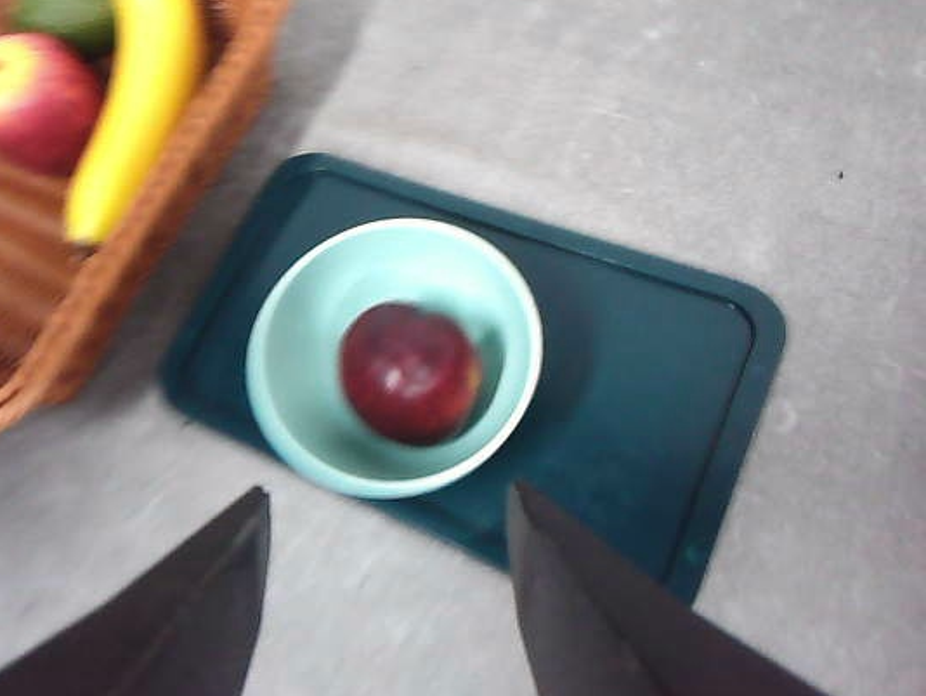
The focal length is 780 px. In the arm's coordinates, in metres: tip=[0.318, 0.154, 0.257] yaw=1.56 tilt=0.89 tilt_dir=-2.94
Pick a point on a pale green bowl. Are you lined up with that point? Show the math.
Pale green bowl: at (292, 386)
Spot straight below the gripper: (523, 656)
Gap right in the picture ≈ -0.088 m
Gap up in the picture ≈ 0.105 m
Picture right, in the arm's axes = (cos(yaw), sin(yaw)) = (cos(1.56), sin(1.56)) = (0.011, 1.000)
Picture up, in the arm's axes = (-sin(yaw), cos(yaw)) = (-1.000, 0.011)
Move = gap right × picture right + gap up × picture up = -0.088 × (0.011, 1.000) + 0.105 × (-1.000, 0.011) = (-0.106, -0.087) m
Goal = tip + move = (0.318, 0.154) + (-0.106, -0.087) = (0.212, 0.067) m
Distance to move = √((-0.106)² + (-0.087)²) = 0.137 m
Lined up (within 0.02 m)? 0.137 ≥ 0.02, so no
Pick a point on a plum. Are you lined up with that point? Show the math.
Plum: at (411, 372)
Spot straight below the gripper: (523, 656)
Gap right in the picture ≈ -0.030 m
Gap up in the picture ≈ 0.099 m
Picture right, in the arm's axes = (cos(yaw), sin(yaw)) = (cos(1.56), sin(1.56)) = (0.011, 1.000)
Picture up, in the arm's axes = (-sin(yaw), cos(yaw)) = (-1.000, 0.011)
Move = gap right × picture right + gap up × picture up = -0.030 × (0.011, 1.000) + 0.099 × (-1.000, 0.011) = (-0.099, -0.029) m
Goal = tip + move = (0.318, 0.154) + (-0.099, -0.029) = (0.219, 0.125) m
Distance to move = √((-0.099)² + (-0.029)²) = 0.103 m
Lined up (within 0.02 m)? 0.103 ≥ 0.02, so no
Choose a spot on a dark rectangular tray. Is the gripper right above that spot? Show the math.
Dark rectangular tray: at (649, 413)
Spot straight below the gripper: (523, 656)
Gap right in the picture ≈ 0.063 m
Gap up in the picture ≈ 0.096 m
Picture right, in the arm's axes = (cos(yaw), sin(yaw)) = (cos(1.56), sin(1.56)) = (0.011, 1.000)
Picture up, in the arm's axes = (-sin(yaw), cos(yaw)) = (-1.000, 0.011)
Move = gap right × picture right + gap up × picture up = 0.063 × (0.011, 1.000) + 0.096 × (-1.000, 0.011) = (-0.095, 0.064) m
Goal = tip + move = (0.318, 0.154) + (-0.095, 0.064) = (0.223, 0.218) m
Distance to move = √((-0.095)² + 0.064²) = 0.115 m
Lined up (within 0.02 m)? 0.115 ≥ 0.02, so no
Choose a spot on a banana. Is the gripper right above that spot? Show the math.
Banana: at (139, 63)
Spot straight below the gripper: (523, 656)
Gap right in the picture ≈ -0.168 m
Gap up in the picture ≈ 0.278 m
Picture right, in the arm's axes = (cos(yaw), sin(yaw)) = (cos(1.56), sin(1.56)) = (0.011, 1.000)
Picture up, in the arm's axes = (-sin(yaw), cos(yaw)) = (-1.000, 0.011)
Move = gap right × picture right + gap up × picture up = -0.168 × (0.011, 1.000) + 0.278 × (-1.000, 0.011) = (-0.280, -0.165) m
Goal = tip + move = (0.318, 0.154) + (-0.280, -0.165) = (0.038, -0.011) m
Distance to move = √((-0.280)² + (-0.165)²) = 0.325 m
Lined up (within 0.02 m)? 0.325 ≥ 0.02, so no
